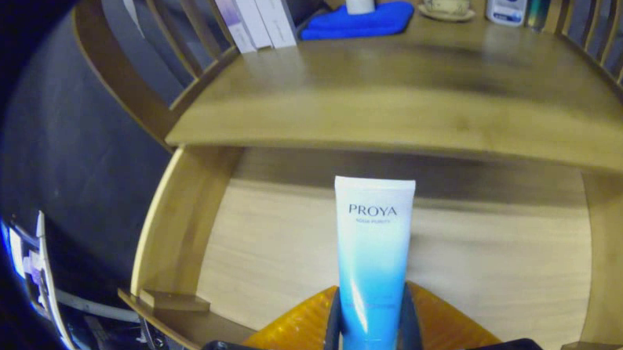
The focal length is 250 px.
Question: Roughly how far is the surface at 368,197 from the wooden countertop @ 416,99 in the actual scene? Round it.
Answer: Approximately 12 cm.

Question: Can you estimate how far the surface at 331,269 is from the surface at 198,72? Round it.
Answer: That's roughly 33 cm.

Question: Which of these two is further from the camera: the surface at 490,317, the surface at 198,72?
Answer: The surface at 198,72 is farther.

Question: whats closer to the camera the surface at 368,197 or the wooden countertop @ 416,99
Answer: Closer: the surface at 368,197

Question: What's the depth of the surface at 447,140 in this frame? Round it.
Answer: Looks like 15 cm.

